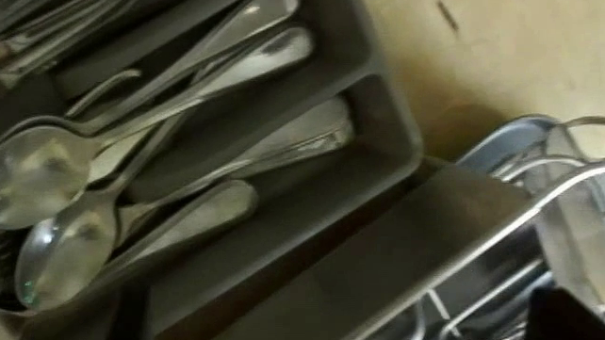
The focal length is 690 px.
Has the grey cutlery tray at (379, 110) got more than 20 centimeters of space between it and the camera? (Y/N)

Y

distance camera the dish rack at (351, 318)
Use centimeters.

29.6 centimeters

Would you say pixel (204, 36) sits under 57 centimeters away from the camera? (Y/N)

Y

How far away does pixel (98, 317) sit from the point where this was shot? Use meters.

0.356 meters

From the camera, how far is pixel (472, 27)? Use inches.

15.9 inches

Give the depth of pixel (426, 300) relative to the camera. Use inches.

14.9 inches

